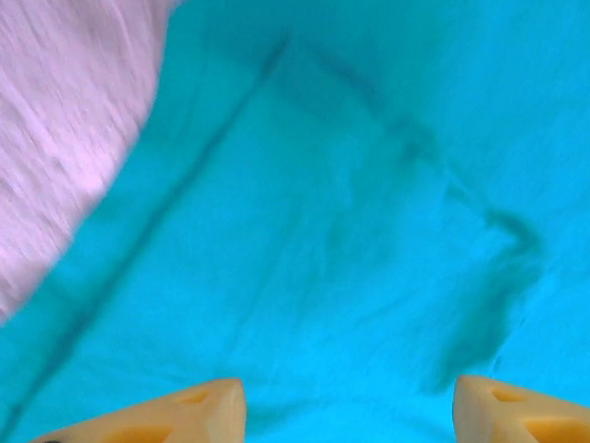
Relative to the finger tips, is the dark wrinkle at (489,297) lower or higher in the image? higher
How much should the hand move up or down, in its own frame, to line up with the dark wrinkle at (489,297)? 4.1 centimetres down
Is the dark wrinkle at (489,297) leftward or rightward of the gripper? right
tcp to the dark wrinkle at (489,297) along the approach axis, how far 10.6 centimetres
